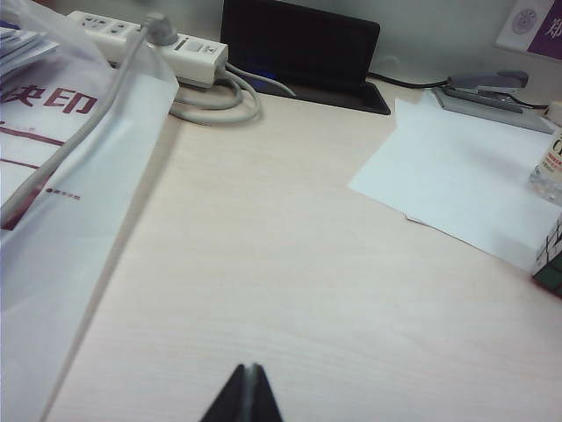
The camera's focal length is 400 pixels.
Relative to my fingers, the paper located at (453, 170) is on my right.
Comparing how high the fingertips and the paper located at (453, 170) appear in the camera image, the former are lower.
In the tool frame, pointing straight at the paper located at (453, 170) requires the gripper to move down.
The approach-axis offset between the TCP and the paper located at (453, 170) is 36 cm.
